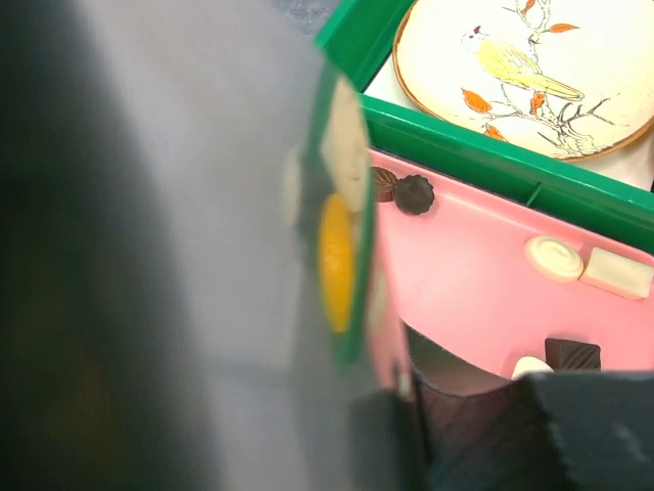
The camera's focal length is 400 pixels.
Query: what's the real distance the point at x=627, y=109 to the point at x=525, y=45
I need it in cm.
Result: ~9.1 cm.
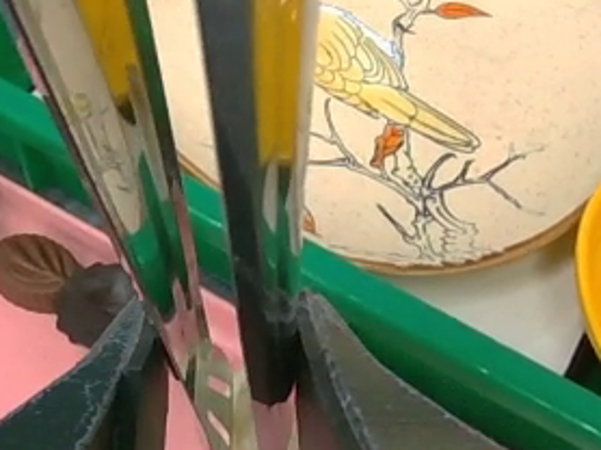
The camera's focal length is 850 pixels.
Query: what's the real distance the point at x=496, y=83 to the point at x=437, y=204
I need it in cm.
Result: ~6.4 cm.
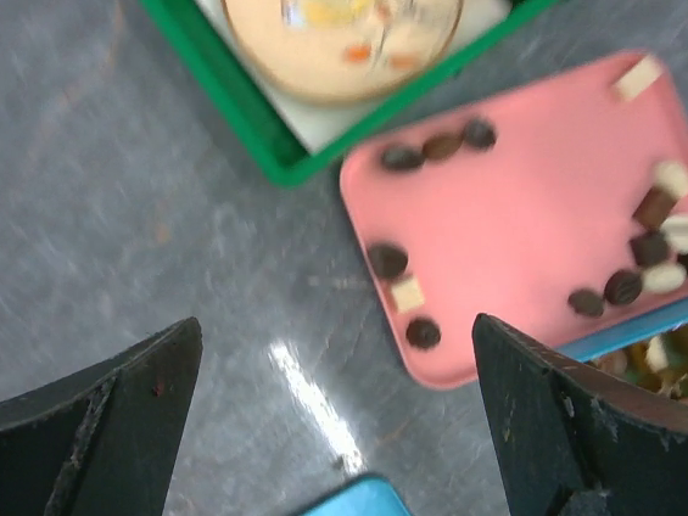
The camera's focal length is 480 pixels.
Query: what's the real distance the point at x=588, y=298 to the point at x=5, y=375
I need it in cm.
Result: ~50.5 cm.
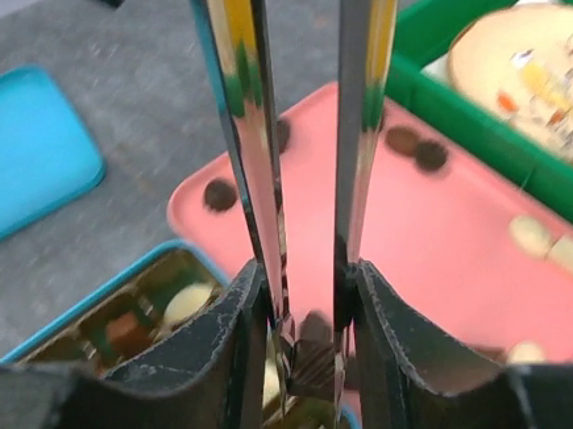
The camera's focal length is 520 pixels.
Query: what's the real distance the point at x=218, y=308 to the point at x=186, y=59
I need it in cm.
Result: ~48.0 cm.
